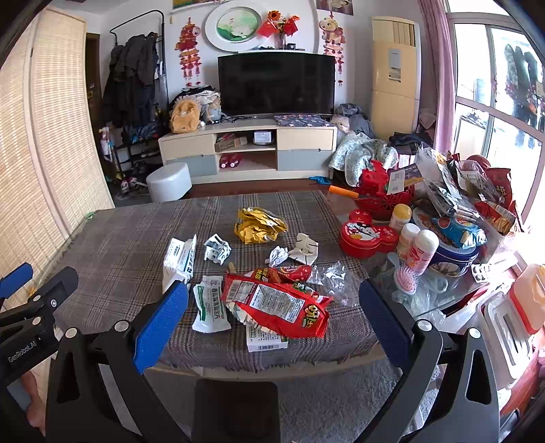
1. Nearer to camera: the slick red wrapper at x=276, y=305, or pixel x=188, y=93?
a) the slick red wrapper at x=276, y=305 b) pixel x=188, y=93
a
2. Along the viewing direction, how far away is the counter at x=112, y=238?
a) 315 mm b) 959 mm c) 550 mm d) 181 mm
c
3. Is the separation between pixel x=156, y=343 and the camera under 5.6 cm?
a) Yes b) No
b
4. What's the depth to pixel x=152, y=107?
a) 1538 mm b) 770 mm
a
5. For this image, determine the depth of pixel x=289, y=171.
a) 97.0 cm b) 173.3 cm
b
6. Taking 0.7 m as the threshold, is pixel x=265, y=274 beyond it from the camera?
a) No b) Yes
a
